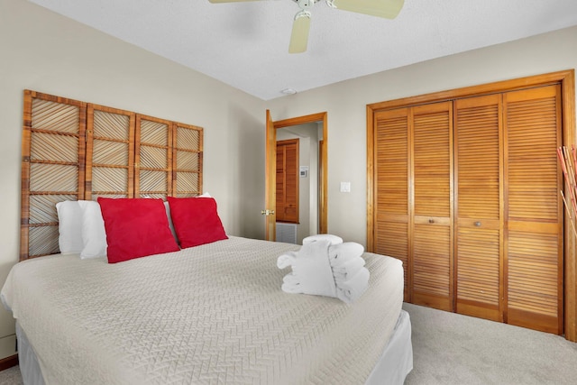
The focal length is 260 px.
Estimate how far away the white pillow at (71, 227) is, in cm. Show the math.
Edge pixels: (69, 200), (70, 254)
Real size ~ 38.5 cm
Size in the image = sqrt((70 - 69)**2 + (254 - 200)**2) = 54 px
Depth = focal length * real size / size in the image = 260 * 38.5 / 54 = 185.4 cm
